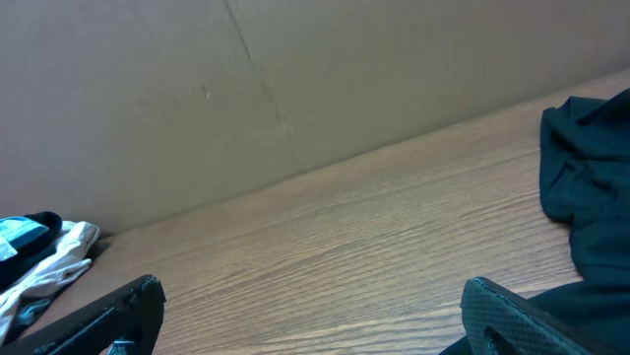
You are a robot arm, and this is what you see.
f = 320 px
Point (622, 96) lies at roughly 13.8in from the camera.
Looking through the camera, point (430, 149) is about 21.4in away.
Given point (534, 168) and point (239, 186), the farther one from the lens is point (239, 186).
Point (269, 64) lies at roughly 21.5in from the camera.
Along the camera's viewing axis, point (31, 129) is 24.3in out.
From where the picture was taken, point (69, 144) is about 25.0in away.
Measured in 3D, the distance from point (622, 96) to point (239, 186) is 23.9in.
